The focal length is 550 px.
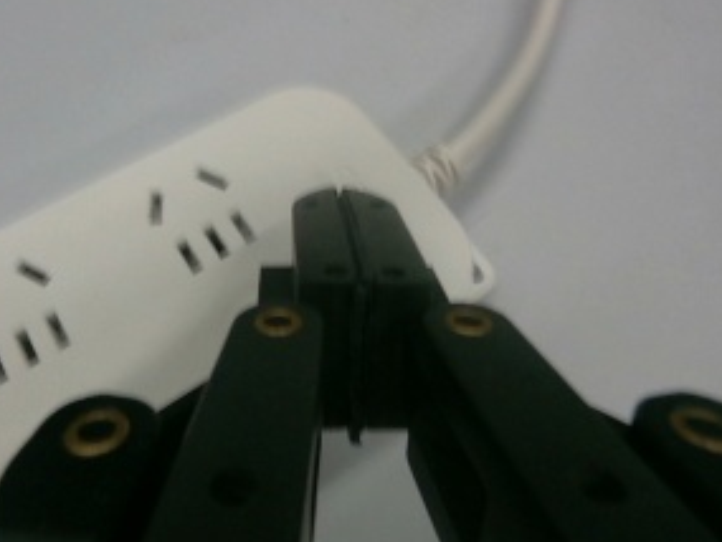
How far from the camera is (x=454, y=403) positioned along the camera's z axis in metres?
0.070

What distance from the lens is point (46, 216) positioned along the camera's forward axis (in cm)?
11.0

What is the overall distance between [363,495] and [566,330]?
0.216 feet

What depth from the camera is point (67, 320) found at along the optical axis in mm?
101

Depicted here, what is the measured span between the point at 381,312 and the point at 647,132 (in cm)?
13.5

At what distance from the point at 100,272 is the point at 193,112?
76 mm

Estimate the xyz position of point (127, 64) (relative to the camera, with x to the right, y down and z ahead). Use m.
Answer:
(-0.076, -0.067, 0.170)

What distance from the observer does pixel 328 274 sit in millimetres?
83

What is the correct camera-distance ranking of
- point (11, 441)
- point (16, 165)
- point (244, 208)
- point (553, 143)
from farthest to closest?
point (553, 143)
point (16, 165)
point (244, 208)
point (11, 441)

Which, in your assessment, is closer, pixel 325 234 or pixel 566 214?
pixel 325 234

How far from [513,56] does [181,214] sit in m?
0.128

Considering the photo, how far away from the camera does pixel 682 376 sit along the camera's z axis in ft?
0.473

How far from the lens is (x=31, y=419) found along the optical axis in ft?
0.305

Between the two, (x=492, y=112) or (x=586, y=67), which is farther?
(x=586, y=67)

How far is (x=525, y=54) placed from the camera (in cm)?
16.9

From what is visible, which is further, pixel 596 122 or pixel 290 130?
pixel 596 122

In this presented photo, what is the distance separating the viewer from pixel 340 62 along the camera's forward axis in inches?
7.01

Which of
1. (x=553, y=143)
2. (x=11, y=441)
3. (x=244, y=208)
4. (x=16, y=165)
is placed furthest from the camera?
(x=553, y=143)

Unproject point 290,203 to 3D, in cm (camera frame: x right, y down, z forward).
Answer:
(-1.6, -1.5, 11.8)

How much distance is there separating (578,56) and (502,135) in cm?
4.4

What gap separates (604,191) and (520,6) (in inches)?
3.04

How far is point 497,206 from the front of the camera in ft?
0.524

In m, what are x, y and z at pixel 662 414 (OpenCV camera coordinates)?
(0.034, 0.016, 0.067)
